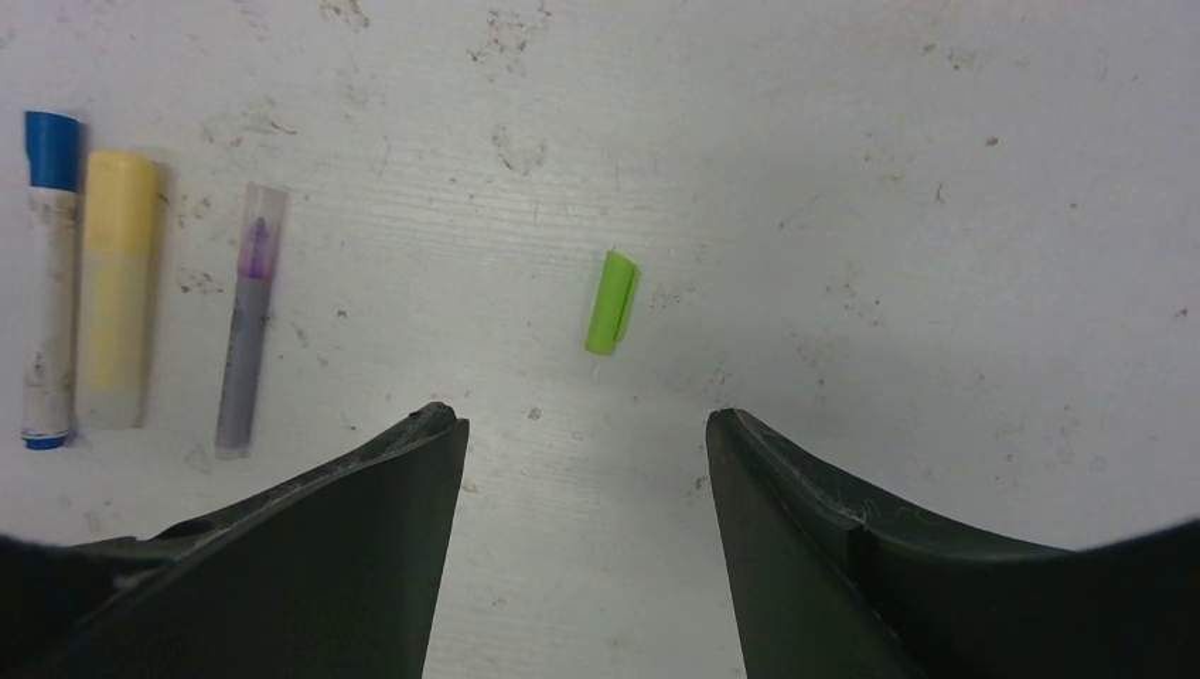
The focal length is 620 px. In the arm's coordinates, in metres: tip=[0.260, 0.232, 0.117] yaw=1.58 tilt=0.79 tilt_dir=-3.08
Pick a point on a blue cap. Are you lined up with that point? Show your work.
Blue cap: at (51, 130)
Spot straight below the gripper: (601, 358)
Gap right in the image ≈ -0.229 m
Gap up in the image ≈ 0.094 m
Image right, in the arm's axes = (cos(yaw), sin(yaw)) = (cos(1.58), sin(1.58)) = (-0.009, 1.000)
Image up, in the arm's axes = (-sin(yaw), cos(yaw)) = (-1.000, -0.009)
Move = gap right × image right + gap up × image up = -0.229 × (-0.009, 1.000) + 0.094 × (-1.000, -0.009) = (-0.092, -0.230) m
New position = tip + move = (0.260, 0.232) + (-0.092, -0.230) = (0.168, 0.002) m
Distance to move = √((-0.092)² + (-0.230)²) = 0.248 m
Lined up (within 0.02 m)? 0.248 ≥ 0.02, so no
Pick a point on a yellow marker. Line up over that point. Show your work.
Yellow marker: at (122, 176)
Spot straight below the gripper: (601, 358)
Gap right in the image ≈ -0.196 m
Gap up in the image ≈ 0.075 m
Image right, in the arm's axes = (cos(yaw), sin(yaw)) = (cos(1.58), sin(1.58)) = (-0.009, 1.000)
Image up, in the arm's axes = (-sin(yaw), cos(yaw)) = (-1.000, -0.009)
Move = gap right × image right + gap up × image up = -0.196 × (-0.009, 1.000) + 0.075 × (-1.000, -0.009) = (-0.073, -0.197) m
New position = tip + move = (0.260, 0.232) + (-0.073, -0.197) = (0.187, 0.035) m
Distance to move = √((-0.073)² + (-0.197)²) = 0.210 m
Lined up before moving (within 0.02 m)? 0.210 ≥ 0.02, so no
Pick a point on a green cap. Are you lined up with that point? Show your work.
Green cap: at (619, 279)
Spot straight below the gripper: (601, 358)
Gap right in the image ≈ 0.007 m
Gap up in the image ≈ 0.033 m
Image right, in the arm's axes = (cos(yaw), sin(yaw)) = (cos(1.58), sin(1.58)) = (-0.009, 1.000)
Image up, in the arm's axes = (-sin(yaw), cos(yaw)) = (-1.000, -0.009)
Move = gap right × image right + gap up × image up = 0.007 × (-0.009, 1.000) + 0.033 × (-1.000, -0.009) = (-0.033, 0.007) m
New position = tip + move = (0.260, 0.232) + (-0.033, 0.007) = (0.227, 0.239) m
Distance to move = √((-0.033)² + 0.007²) = 0.034 m
Lined up (within 0.02 m)? 0.034 ≥ 0.02, so no
